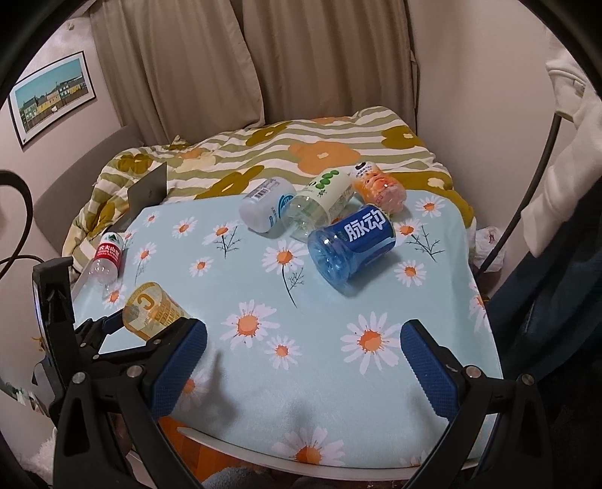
What's the camera depth reading for the surface at x=441, y=385, in millimetres? A rough figure will do. around 67 mm
please estimate depth for the surface at x=320, y=351
Use millimetres. A rough figure will do. around 216 mm
What's the range from the camera to the surface at x=374, y=278, in millimetres? A rough figure will do. around 263 mm
